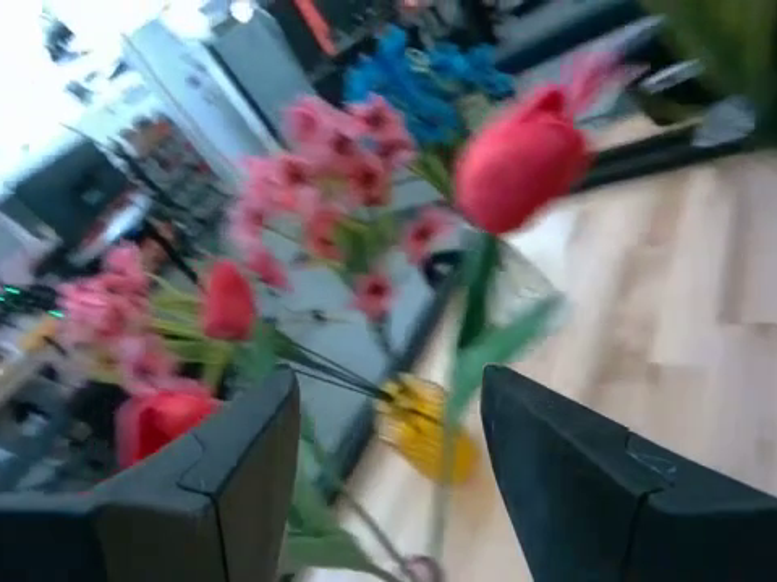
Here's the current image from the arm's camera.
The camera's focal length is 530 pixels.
(1) If you average the pixel positions of the green leaf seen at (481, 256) and the red flower seen at (227, 309), is the result to the left or right of the red flower seen at (227, 309)?
Solution: Right.
(2) Between the red flower seen at (227, 309) and the pink flower seen at (431, 225), which would max() with key set to pixel x return, the red flower seen at (227, 309) or the pink flower seen at (431, 225)?
Solution: The pink flower.
(3) Suppose a depth sensor read the green leaf as exactly as far away as the red flower seen at (227, 309), and the reading for the red flower seen at (227, 309) was accurate. Was the reading for the green leaf too low or too high?
Solution: Too high.
